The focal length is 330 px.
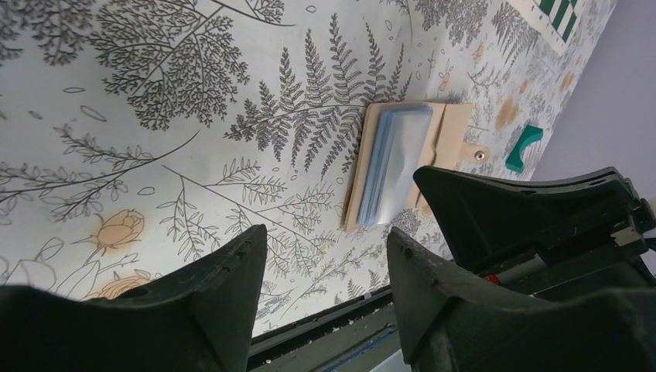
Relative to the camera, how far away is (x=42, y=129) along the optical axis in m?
0.113

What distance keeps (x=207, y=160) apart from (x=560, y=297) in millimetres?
206

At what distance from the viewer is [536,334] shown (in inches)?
1.80

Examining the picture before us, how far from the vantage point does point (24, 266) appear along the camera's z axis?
0.413ft

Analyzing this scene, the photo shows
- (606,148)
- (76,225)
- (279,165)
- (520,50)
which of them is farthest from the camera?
(606,148)

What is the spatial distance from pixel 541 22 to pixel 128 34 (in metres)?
0.460

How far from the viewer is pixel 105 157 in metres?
0.130

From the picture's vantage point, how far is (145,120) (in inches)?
5.33

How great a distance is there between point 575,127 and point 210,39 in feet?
2.660

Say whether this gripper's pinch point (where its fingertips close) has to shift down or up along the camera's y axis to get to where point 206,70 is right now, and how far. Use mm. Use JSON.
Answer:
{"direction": "up", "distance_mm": 70}

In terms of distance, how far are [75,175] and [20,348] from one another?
114 millimetres

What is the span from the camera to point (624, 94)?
0.657 metres

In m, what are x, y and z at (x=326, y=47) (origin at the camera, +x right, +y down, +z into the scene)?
(-0.002, -0.080, 0.186)

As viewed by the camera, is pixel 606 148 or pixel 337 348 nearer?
pixel 337 348

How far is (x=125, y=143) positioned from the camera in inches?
5.27

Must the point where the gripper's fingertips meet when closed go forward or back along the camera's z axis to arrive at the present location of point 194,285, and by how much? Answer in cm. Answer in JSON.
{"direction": "back", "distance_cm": 7.0}

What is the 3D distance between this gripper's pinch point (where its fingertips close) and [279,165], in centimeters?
6.5

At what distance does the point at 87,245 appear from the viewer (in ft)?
0.456

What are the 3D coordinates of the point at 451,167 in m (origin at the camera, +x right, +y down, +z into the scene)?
(0.138, -0.026, 0.377)

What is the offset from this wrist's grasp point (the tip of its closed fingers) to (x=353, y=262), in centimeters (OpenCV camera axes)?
(2.5, 4.9, 16.3)

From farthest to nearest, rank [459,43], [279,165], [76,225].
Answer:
[459,43] → [279,165] → [76,225]

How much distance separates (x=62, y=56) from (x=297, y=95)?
10.4 centimetres

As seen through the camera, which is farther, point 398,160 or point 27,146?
point 398,160

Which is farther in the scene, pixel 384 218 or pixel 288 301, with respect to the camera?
pixel 384 218

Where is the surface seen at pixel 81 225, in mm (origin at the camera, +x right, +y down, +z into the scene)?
(-101, 15, 134)

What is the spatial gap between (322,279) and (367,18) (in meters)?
0.201

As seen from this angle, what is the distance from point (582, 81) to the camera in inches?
27.45
